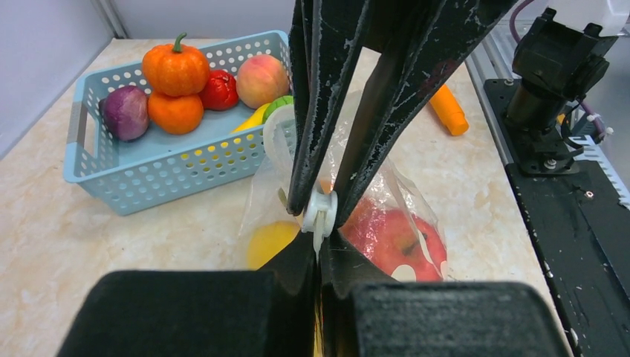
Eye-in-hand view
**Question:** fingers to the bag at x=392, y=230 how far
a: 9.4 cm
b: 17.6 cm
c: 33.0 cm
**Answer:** a: 9.4 cm

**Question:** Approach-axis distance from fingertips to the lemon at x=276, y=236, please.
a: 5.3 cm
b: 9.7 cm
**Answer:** a: 5.3 cm

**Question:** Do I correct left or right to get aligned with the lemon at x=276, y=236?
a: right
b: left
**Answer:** b: left

